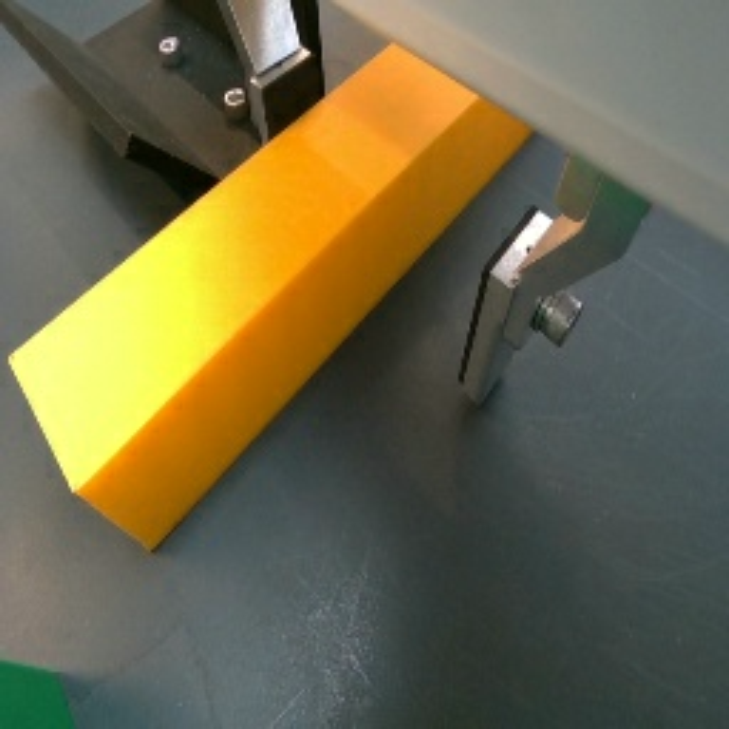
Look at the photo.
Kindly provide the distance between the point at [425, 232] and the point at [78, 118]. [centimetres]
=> Best guess: 17.3 cm.
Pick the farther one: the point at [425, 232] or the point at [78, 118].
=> The point at [78, 118] is farther.
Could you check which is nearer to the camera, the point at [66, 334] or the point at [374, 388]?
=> The point at [66, 334] is the nearer one.
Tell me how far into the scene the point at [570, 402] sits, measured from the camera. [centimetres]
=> Around 13.6 cm.
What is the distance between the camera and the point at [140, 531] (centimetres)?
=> It's 11.4 cm away.
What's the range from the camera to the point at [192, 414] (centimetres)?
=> I'd estimate 10.9 cm.
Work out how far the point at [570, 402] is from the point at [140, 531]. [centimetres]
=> About 12.6 cm.
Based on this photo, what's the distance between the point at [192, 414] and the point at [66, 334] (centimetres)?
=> Roughly 3.5 cm in a straight line.
